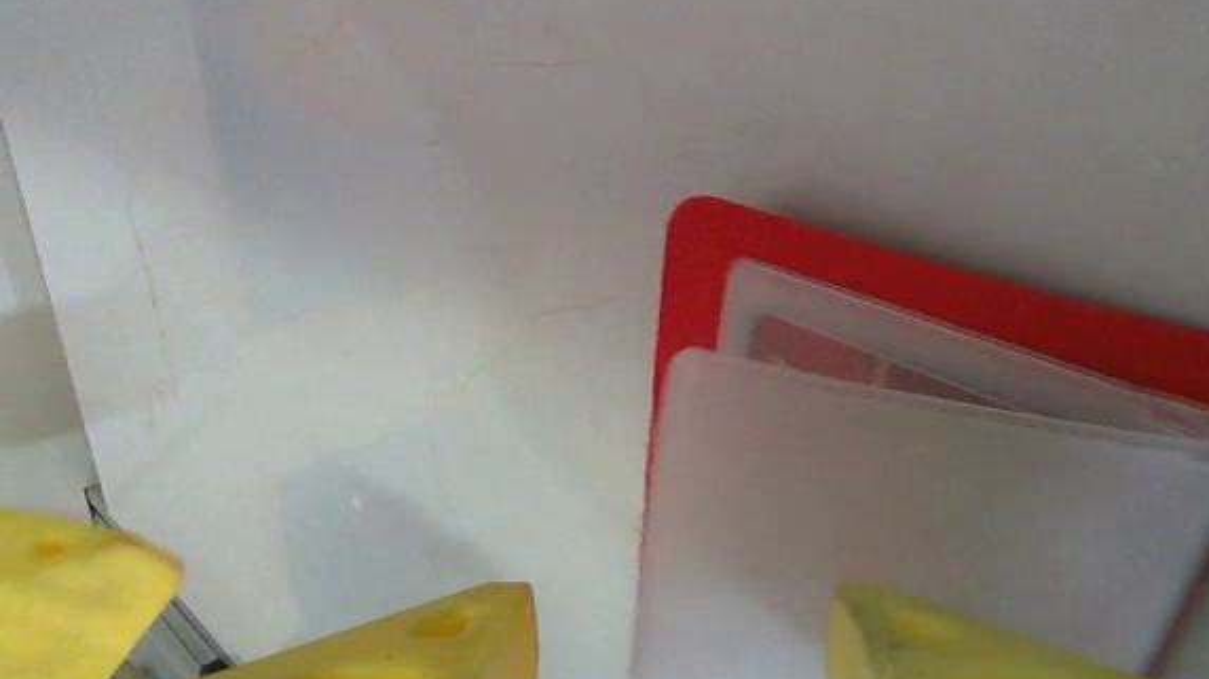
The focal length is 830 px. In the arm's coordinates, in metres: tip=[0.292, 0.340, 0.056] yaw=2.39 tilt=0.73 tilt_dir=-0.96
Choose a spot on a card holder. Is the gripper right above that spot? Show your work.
Card holder: pixel (698, 271)
Going straight down, the gripper lands at: (833, 512)
Gap right in the picture: about -0.031 m
Gap up in the picture: about 0.029 m
Picture right, in the arm's axes = (cos(yaw), sin(yaw)) = (cos(2.39), sin(2.39)) = (-0.731, 0.683)
Picture up, in the arm's axes = (-sin(yaw), cos(yaw)) = (-0.683, -0.731)
Move = gap right * picture right + gap up * picture up = -0.031 * (-0.731, 0.683) + 0.029 * (-0.683, -0.731) = (0.003, -0.042) m
New position = tip + move = (0.292, 0.340) + (0.003, -0.042) = (0.295, 0.298) m
Length of the move = sqrt(0.003^2 + (-0.042)^2) = 0.042 m
Lined up (within 0.02 m)? 0.042 >= 0.02, so no
